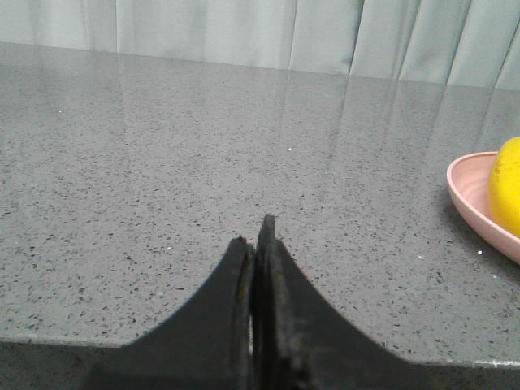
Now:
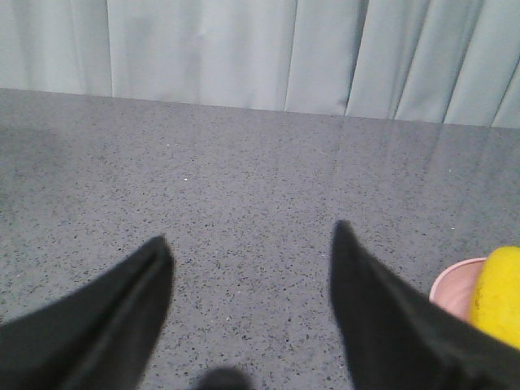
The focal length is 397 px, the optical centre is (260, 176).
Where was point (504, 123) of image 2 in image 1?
[506, 85]
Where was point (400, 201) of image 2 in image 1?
[409, 128]
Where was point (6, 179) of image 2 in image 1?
[10, 97]
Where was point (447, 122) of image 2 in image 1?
[450, 83]
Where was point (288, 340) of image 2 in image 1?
[302, 209]
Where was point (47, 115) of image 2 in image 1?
[52, 61]
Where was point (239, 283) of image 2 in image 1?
[250, 172]
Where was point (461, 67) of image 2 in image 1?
[463, 26]
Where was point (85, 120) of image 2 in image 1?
[90, 66]
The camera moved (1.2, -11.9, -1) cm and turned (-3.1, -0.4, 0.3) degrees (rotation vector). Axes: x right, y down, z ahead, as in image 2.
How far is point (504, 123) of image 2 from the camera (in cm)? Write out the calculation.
In image 1: (506, 85)
Lens distortion: small
Corrected for the turn = (506, 85) rotated by (3.1, 0.4, -0.3) degrees = (513, 60)
Shift in y = 60 − 123 = -63 px
Pixels from centre = 60 − 176 = -116 px
Depth = (focal length × move down − pixels from centre × move ahead) ÷ shift = (397 × (-11.9) − (-116) × (-1)) ÷ (-63) = (-4724.3 − 116) ÷ (-63) = -4840.3 ÷ (-63) = 76.8 cm
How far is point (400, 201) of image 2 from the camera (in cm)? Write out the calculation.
In image 1: (409, 128)
Lens distortion: small
Corrected for the turn = (409, 128) rotated by (3.1, 0.4, -0.3) degrees = (413, 105)
Shift in y = 105 − 201 = -96 px
Pixels from centre = 105 − 176 = -71 px
Depth = (focal length × move down − pixels from centre × move ahead) ÷ shift = (397 × (-11.9) − (-71) × (-1)) ÷ (-96) = (-4724.3 − 71) ÷ (-96) = -4795.3 ÷ (-96) = 50.0 cm
